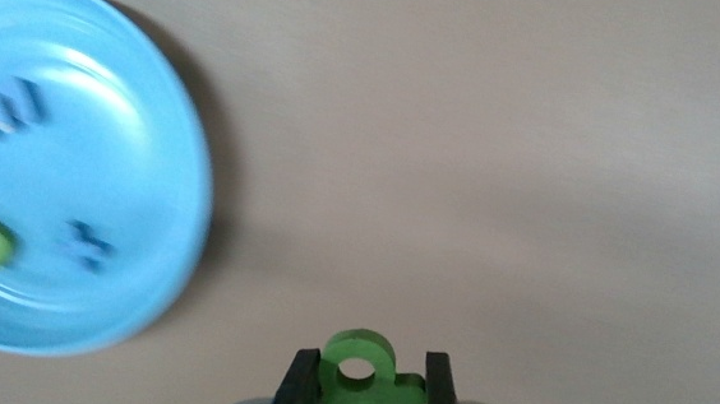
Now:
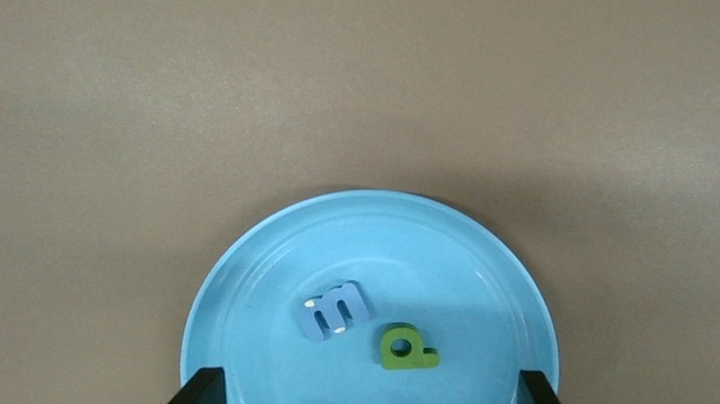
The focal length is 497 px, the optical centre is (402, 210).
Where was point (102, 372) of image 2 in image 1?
out of view
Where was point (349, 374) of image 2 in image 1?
[22, 180]
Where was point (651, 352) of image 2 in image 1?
[340, 197]
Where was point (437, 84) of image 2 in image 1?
out of view
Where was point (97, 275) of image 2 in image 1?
out of view
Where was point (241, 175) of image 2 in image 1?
out of view
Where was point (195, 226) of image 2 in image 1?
out of view
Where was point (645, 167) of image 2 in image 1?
out of view
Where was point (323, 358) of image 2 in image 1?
out of view
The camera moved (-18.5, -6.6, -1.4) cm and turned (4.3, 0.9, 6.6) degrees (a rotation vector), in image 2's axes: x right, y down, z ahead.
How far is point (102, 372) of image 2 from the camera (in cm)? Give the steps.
Match in image 1: out of view, so can't triangulate
Depth ≈ 28.6 cm
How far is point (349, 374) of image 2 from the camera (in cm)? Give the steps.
Match in image 1: (22, 180)
Lens distortion: small
Corrected for the turn = (22, 180) rotated by (-4.3, -0.9, -6.6) degrees = (10, 262)
Disparity in x = 10 - 349 = -339 px
Pixels from centre = 10 - 402 = -392 px
Depth = (focal length · move right - pixels from centre · move ahead) / disparity = (497 · (-18.5) - (-392) · (-1.4)) / (-339) = (-9194.5 - 548.8) / (-339) = -9743.3 / (-339) = 28.7 cm
